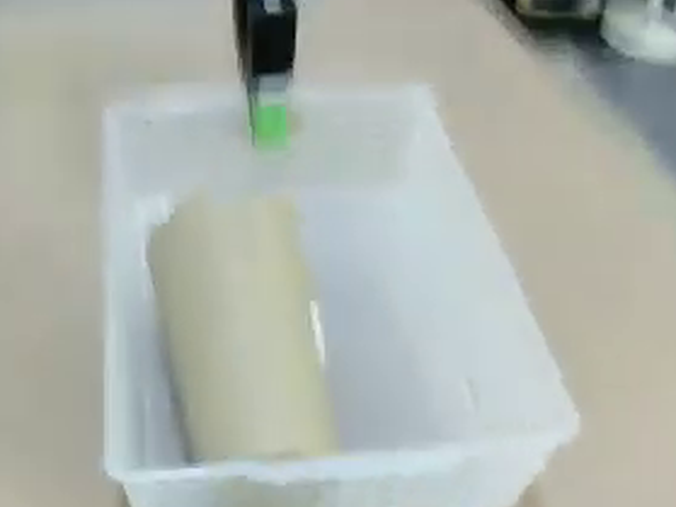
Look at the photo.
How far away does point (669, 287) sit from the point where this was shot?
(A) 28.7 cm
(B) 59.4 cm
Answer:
B
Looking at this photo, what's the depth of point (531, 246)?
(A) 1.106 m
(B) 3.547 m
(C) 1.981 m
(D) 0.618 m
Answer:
D
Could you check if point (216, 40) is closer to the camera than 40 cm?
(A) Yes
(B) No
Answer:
B
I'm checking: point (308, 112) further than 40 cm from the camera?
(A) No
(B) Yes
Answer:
B
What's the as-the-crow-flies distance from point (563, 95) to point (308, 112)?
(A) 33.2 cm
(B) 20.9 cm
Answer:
A
